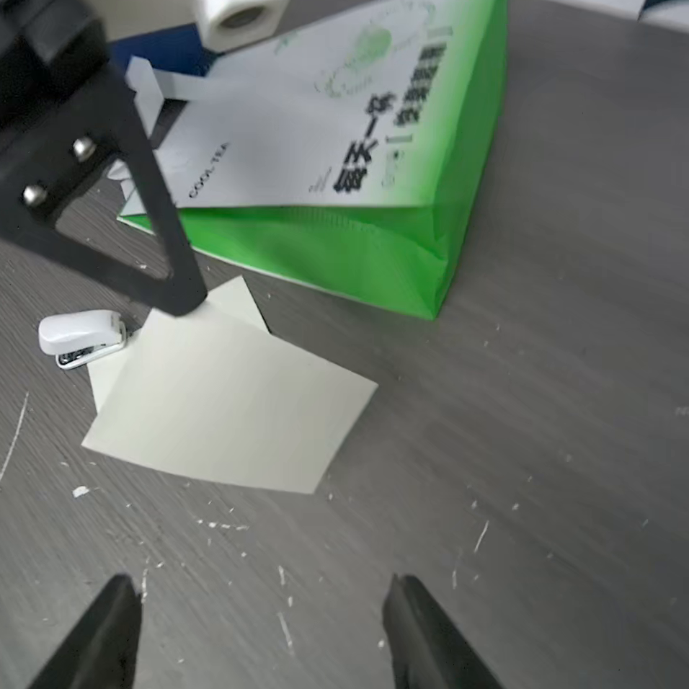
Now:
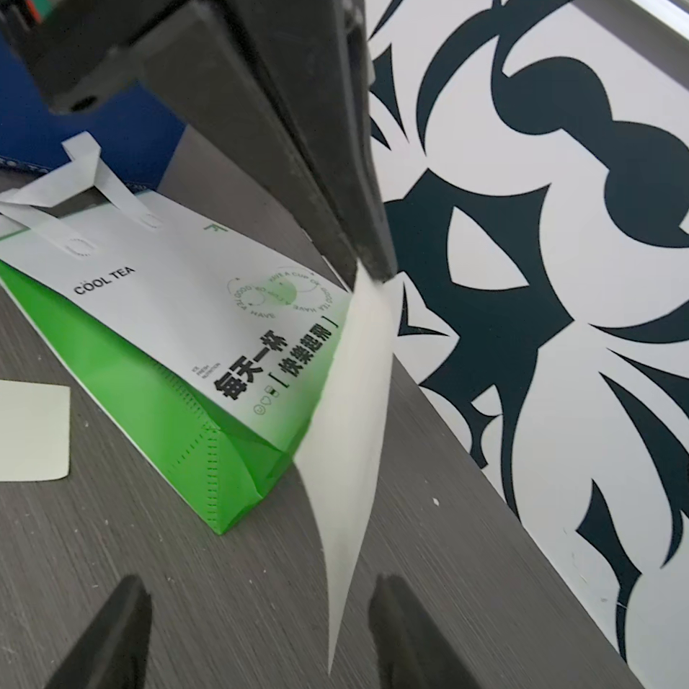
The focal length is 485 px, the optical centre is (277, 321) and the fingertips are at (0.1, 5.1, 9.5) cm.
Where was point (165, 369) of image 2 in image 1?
[290, 207]
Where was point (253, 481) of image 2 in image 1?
[428, 251]
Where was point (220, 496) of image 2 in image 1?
[412, 284]
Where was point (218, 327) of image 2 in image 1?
[318, 134]
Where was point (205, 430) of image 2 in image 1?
[365, 235]
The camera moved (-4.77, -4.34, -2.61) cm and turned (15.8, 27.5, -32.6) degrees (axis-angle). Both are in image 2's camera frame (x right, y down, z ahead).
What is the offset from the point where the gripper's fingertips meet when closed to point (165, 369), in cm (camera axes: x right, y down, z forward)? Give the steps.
In image 1: (290, 207)
Lens distortion: small
Corrected for the turn = (290, 207) rotated by (-15.8, -27.5, 32.6) degrees = (83, 292)
Disparity in x = 83 - 165 = -82 px
Pixels from centre = 83 - 277 = -194 px
Depth = (focal length * move right - pixels from centre * move ahead) / disparity = (485 * (-4.77) - (-194) * (-2.61)) / (-82) = (-2313.45 - 506.34) / (-82) = -2819.79 / (-82) = 34.4 cm
Right of the camera: about -7.9 cm
Down from the camera: about 3.2 cm
Offset = (right, down, depth) - fingertips = (-7.9, 3.2, 34.4) - (0.1, 5.1, 9.5) = (-8.0, -1.9, 24.9) cm
If I closed now, would that point be between the fingertips? no
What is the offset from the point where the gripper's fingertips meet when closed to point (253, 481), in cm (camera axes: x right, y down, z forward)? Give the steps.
In image 1: (428, 251)
Lens distortion: small
Corrected for the turn = (428, 251) rotated by (-15.8, -27.5, 32.6) degrees = (177, 407)
Disparity in x = 177 - 253 = -76 px
Pixels from centre = 177 - 277 = -100 px
Depth = (focal length * move right - pixels from centre * move ahead) / disparity = (485 * (-4.77) - (-100) * (-2.61)) / (-76) = (-2313.45 - 261) / (-76) = -2574.45 / (-76) = 33.9 cm
Right of the camera: about -1.7 cm
Down from the camera: about 10.4 cm
Offset = (right, down, depth) - fingertips = (-1.7, 10.4, 33.9) - (0.1, 5.1, 9.5) = (-1.8, 5.3, 24.4) cm
If I closed now, would that point be between the fingertips? no
